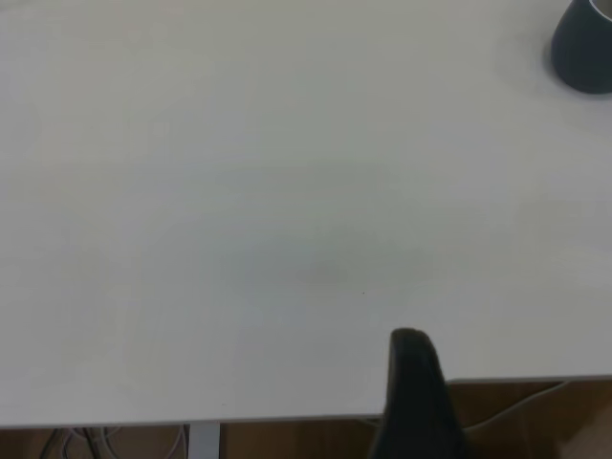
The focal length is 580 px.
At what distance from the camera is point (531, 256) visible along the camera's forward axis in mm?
503

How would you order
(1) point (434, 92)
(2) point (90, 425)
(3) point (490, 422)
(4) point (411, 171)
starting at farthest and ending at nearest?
(3) point (490, 422) → (1) point (434, 92) → (4) point (411, 171) → (2) point (90, 425)

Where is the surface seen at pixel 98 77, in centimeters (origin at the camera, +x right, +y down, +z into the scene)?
(-21.5, -15.9, 59.3)

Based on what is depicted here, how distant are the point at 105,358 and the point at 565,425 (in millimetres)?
1073

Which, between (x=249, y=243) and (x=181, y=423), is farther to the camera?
(x=249, y=243)

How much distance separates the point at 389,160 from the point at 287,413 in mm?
246

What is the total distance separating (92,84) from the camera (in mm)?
589

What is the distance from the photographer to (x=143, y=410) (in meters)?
0.454

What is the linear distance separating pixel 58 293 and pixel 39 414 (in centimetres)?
9.8

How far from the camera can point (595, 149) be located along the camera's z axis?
1.797 ft

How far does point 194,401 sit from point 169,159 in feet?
0.740

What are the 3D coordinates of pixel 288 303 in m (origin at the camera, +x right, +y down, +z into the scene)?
(-0.020, 0.056, 0.488)

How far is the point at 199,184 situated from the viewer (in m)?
0.538

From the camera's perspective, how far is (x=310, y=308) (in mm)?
486

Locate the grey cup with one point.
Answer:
(585,57)

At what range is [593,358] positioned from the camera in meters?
0.466

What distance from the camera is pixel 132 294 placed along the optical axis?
49.4cm

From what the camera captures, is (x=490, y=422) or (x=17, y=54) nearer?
(x=17, y=54)
